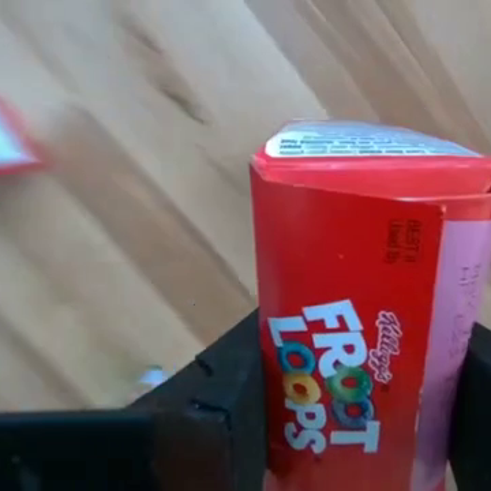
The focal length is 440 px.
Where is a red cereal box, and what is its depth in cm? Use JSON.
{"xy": [378, 198], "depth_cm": 6.3}
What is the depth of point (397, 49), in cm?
19.5
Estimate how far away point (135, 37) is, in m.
0.209
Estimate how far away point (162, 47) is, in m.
0.209
